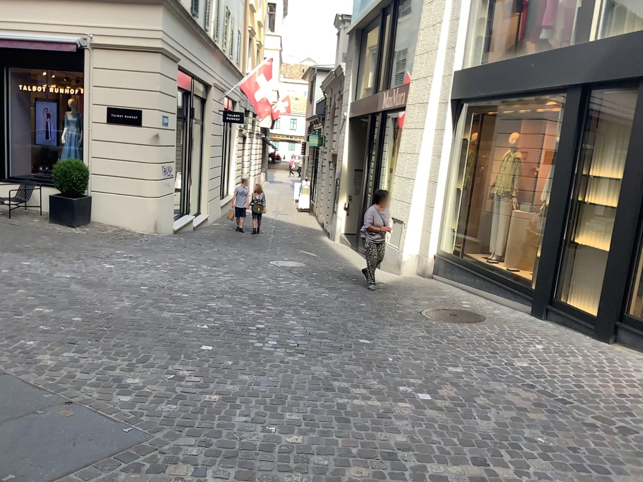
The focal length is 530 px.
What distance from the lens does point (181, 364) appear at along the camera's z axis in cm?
393

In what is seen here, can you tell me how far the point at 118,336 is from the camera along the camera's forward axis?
445 cm

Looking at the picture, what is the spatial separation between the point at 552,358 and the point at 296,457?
310 centimetres

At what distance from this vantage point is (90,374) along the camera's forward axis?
3594 mm

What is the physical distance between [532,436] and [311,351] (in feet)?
6.32

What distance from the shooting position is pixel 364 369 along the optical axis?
4.17m

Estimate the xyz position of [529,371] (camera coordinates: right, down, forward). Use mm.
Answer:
(1758, 1073, 4383)

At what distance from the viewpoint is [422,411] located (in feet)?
11.1

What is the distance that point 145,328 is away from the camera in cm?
472

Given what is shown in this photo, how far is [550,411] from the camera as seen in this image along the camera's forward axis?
139 inches

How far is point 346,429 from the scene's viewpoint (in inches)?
120

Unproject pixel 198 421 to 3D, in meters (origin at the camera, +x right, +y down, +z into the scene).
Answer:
(-0.66, 1.02, 3.00)

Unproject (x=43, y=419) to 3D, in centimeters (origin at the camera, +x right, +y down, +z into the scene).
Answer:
(-147, 96, 287)

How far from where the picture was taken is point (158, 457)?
2572mm
